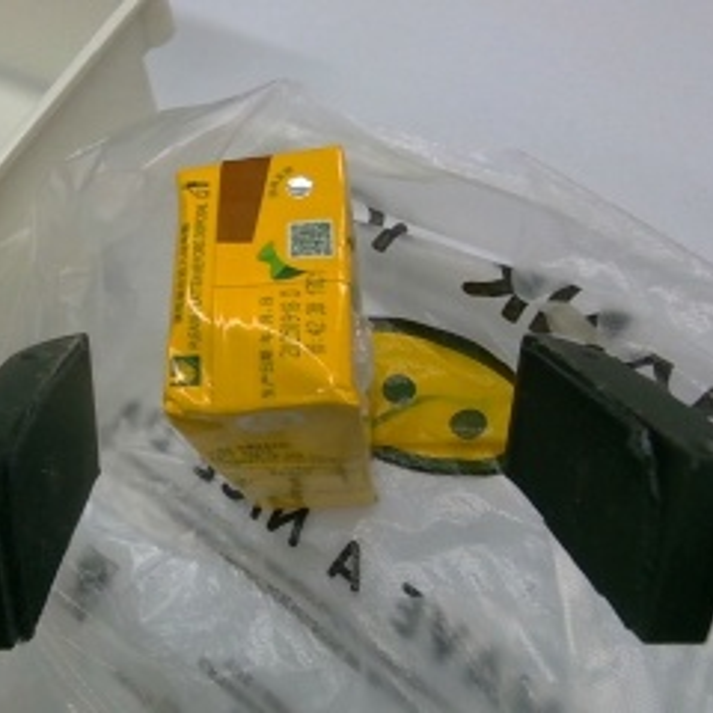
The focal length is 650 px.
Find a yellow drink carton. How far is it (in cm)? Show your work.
Pixel: (268, 360)
Opposite edges: (172, 331), (362, 327)
Size in the image = √((362 − 172)² + (331 − 327)²) = 190 px
Real size ≈ 4.0 cm
Distance from the camera = focal length × real size / size in the image = 650 × 4.0 / 190 = 13.7 cm
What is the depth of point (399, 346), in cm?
24.1
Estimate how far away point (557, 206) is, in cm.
18.5
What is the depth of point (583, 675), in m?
0.189
